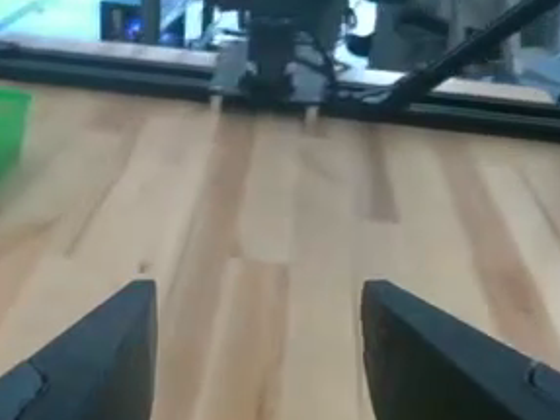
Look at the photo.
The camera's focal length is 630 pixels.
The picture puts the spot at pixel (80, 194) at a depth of 20.3 in.
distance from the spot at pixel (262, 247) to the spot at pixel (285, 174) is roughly 4.9 in
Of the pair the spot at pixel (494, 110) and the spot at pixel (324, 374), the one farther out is the spot at pixel (494, 110).
